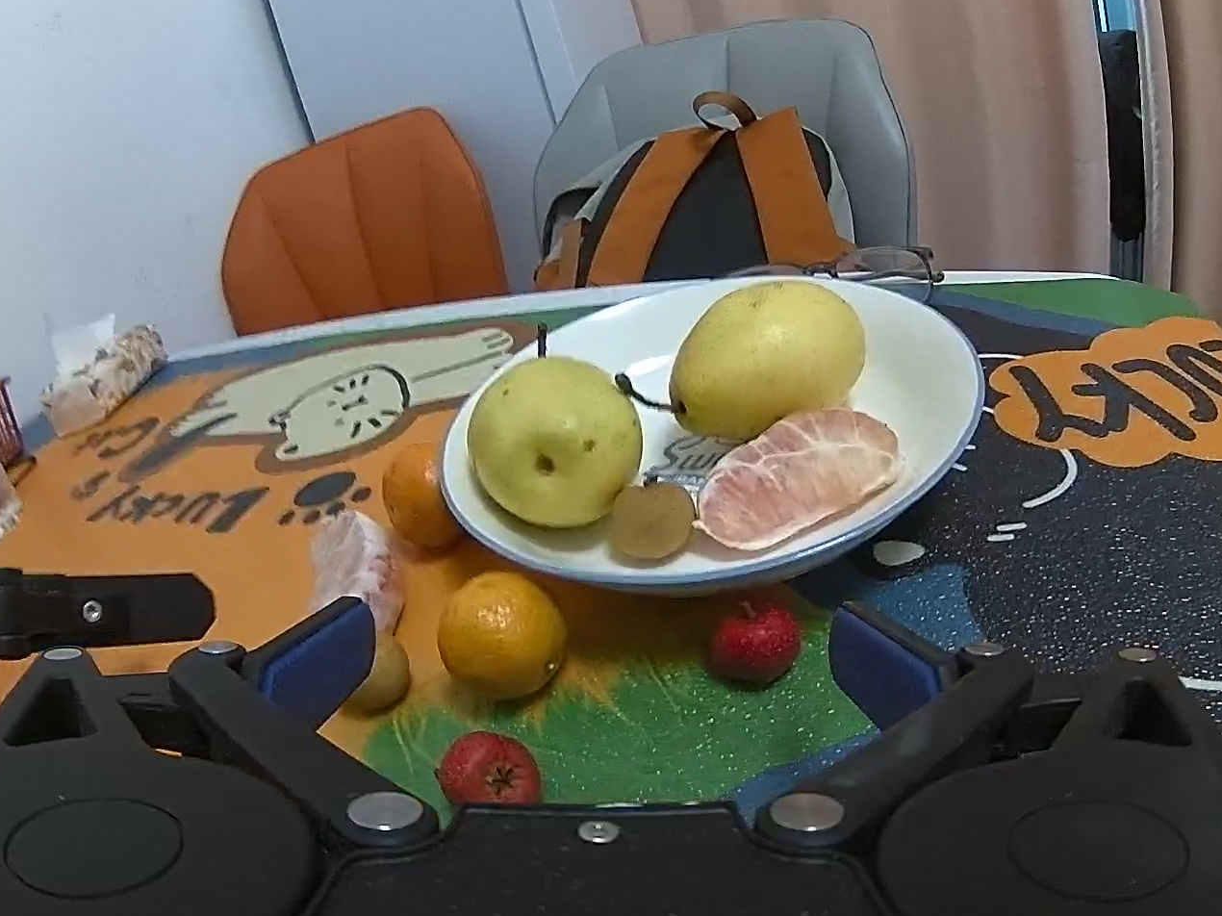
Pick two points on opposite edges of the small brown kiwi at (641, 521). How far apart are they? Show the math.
Actual span ≈ 2.8 cm
Edges: (610, 521), (694, 521)
Span in pixels = 694 − 610 = 84 px
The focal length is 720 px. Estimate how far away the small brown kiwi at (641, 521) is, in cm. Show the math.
Distance from the camera = focal length × actual span / span in pixels = 720 × 2.8 / 84 = 24.0 cm
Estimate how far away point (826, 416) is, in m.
0.246
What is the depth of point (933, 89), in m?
1.178
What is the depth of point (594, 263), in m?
0.721
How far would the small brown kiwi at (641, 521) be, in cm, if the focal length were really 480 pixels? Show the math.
Distance from the camera = focal length × actual span / span in pixels = 480 × 2.8 / 84 = 16.0 cm
